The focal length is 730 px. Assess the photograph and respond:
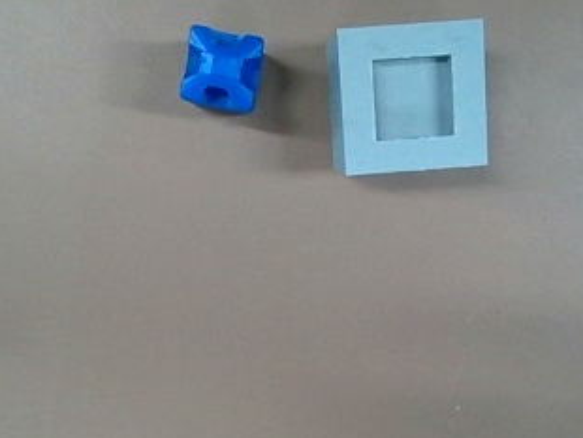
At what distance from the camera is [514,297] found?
1.807ft

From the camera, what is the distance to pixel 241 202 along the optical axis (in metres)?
0.532

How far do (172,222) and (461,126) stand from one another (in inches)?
8.48

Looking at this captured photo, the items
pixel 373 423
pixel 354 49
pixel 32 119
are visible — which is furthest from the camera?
pixel 373 423

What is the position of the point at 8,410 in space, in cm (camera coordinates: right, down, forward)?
(-21.3, 14.5, 53.6)

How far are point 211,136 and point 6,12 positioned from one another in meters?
0.168

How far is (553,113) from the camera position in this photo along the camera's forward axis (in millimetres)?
538

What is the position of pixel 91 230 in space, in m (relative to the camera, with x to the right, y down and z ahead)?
(-0.146, 0.008, 0.527)

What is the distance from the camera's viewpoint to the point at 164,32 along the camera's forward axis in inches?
20.32

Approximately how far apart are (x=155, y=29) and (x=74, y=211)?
14.3cm

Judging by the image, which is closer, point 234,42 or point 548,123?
point 234,42

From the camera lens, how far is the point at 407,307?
1.793 ft

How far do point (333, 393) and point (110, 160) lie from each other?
241 mm

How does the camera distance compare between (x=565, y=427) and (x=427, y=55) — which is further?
(x=565, y=427)

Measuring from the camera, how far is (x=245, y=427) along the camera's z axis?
548 mm

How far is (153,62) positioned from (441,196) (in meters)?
0.230

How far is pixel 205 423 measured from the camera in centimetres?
54.6

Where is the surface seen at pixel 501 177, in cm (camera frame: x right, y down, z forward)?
(15.5, -3.0, 54.1)

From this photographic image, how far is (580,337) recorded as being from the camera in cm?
55.7

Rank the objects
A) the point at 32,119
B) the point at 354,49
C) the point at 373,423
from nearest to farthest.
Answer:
the point at 354,49, the point at 32,119, the point at 373,423

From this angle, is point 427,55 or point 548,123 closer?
point 427,55

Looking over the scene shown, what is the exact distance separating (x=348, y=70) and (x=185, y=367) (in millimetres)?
251

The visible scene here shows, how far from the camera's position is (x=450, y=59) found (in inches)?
17.89
